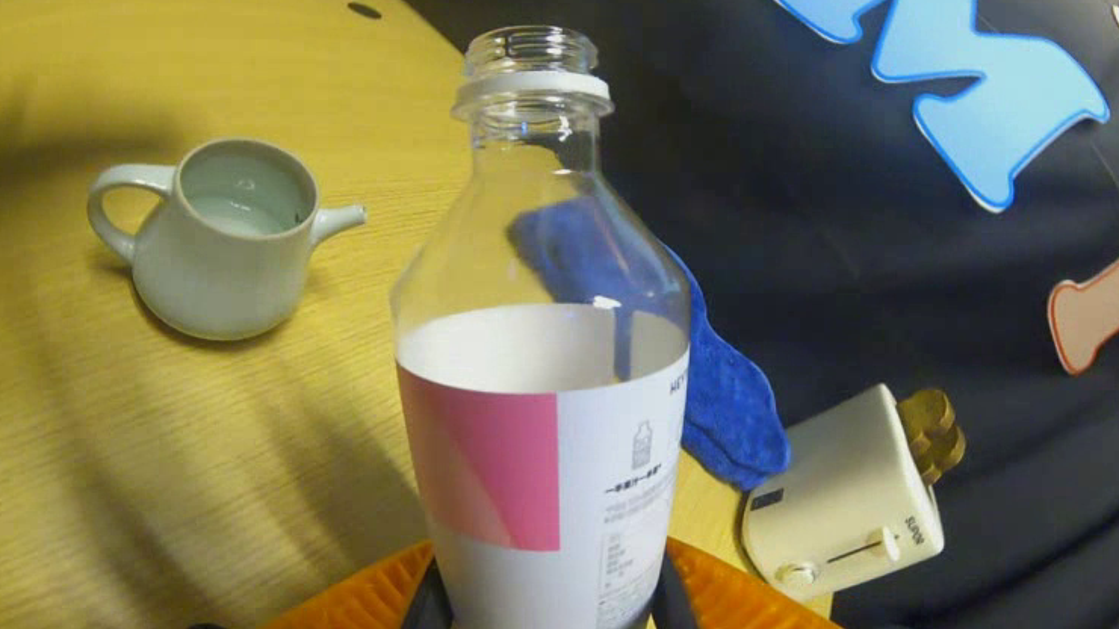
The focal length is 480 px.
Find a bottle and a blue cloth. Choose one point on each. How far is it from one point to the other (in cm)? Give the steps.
Bottle: at (542, 286), depth ≈ 7.2 cm
Blue cloth: at (731, 433), depth ≈ 35.3 cm
Gap across the image ≈ 16.7 cm
Depth gap = 35.3 - 7.2 = 28.1 cm
Total distance = √(gap across the image² + depth gap²) = √(16.7² + 28.1²) = 32.7 cm
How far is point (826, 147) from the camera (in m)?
0.370
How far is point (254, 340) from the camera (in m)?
0.199
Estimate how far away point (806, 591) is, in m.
0.289
